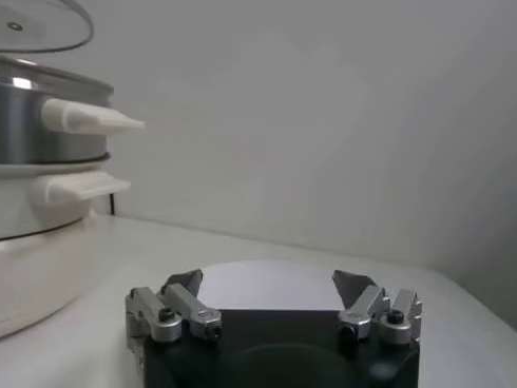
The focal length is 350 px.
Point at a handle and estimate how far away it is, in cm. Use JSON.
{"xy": [70, 116], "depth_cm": 25.9}
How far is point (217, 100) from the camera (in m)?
0.622
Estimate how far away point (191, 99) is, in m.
0.625
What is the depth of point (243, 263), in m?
0.444
